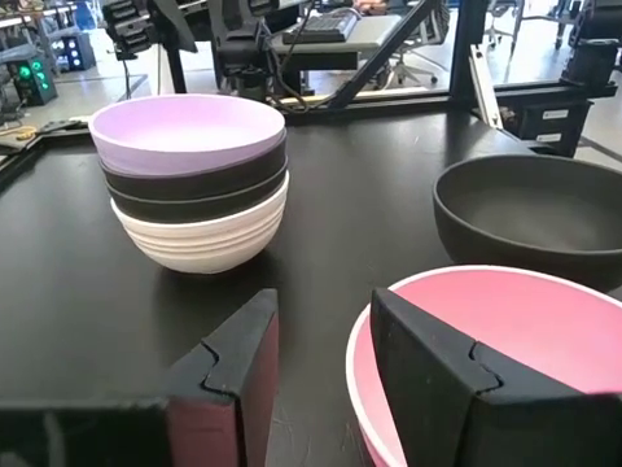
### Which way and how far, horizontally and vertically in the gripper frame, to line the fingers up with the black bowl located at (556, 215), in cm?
It's 21.3 centimeters to the right and 4.6 centimeters down in the gripper's frame.

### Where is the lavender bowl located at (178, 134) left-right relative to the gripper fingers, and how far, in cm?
Just about 11.2 centimeters to the left.

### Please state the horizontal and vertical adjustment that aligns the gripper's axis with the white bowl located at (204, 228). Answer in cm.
Aligning the claw with the white bowl located at (204, 228) in the gripper frame takes 6.9 centimeters to the left and 4.0 centimeters down.

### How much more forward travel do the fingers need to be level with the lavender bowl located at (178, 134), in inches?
11.7 inches along the approach axis.

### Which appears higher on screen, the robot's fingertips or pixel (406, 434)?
In the 2D image, the robot's fingertips appear higher than pixel (406, 434).

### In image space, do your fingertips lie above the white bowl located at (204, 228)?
No.

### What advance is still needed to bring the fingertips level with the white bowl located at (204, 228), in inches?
About 7.3 inches, forward only.

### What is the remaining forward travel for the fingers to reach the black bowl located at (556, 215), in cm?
Looks like 23.5 centimeters.

